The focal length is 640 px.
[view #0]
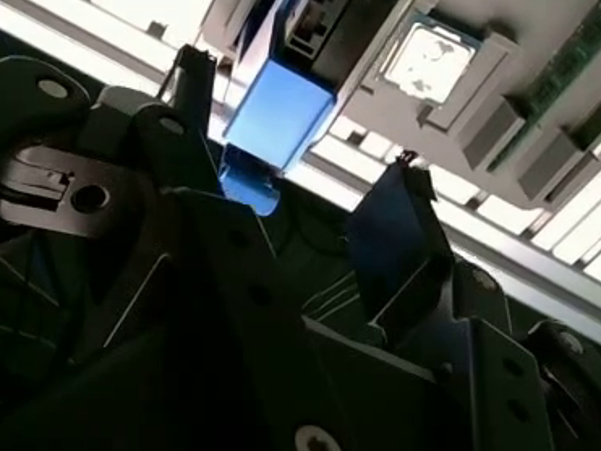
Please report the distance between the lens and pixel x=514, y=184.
Approximately 35.1 cm.
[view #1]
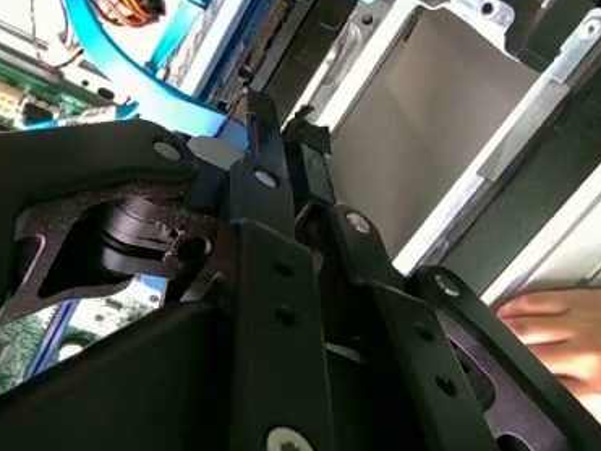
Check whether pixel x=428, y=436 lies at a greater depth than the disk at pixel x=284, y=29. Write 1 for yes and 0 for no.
0
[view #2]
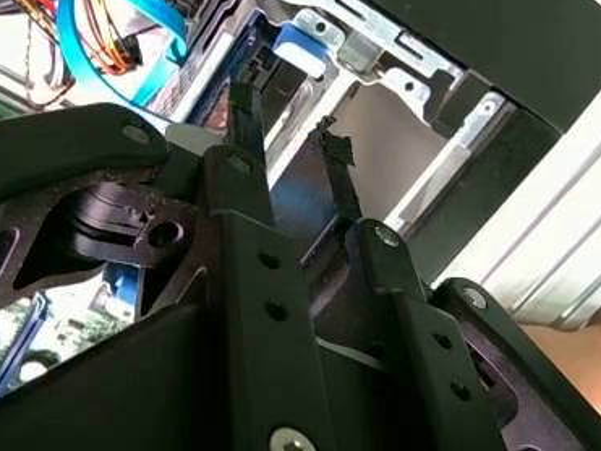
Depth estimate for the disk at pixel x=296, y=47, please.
Approximately 19.5 cm.
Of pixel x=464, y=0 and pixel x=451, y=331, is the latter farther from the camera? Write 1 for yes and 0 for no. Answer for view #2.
0
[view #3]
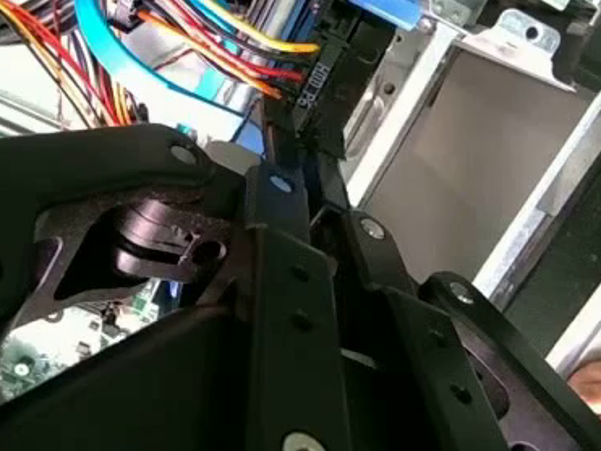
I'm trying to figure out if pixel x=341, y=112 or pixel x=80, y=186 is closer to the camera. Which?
Pixel x=80, y=186.
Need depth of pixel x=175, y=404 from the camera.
Approximately 7.4 cm.
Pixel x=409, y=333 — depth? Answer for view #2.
Approximately 9.6 cm.
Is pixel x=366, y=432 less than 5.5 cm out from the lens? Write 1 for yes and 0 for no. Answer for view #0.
0
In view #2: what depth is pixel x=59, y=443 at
Approximately 6.1 cm.
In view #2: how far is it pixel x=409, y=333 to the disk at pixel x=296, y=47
Approximately 12.3 cm.
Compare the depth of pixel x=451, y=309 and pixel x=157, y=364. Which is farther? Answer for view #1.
Pixel x=451, y=309.
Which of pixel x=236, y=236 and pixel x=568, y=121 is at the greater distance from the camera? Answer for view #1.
Pixel x=568, y=121.
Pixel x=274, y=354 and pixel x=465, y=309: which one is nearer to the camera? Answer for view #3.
Pixel x=274, y=354.
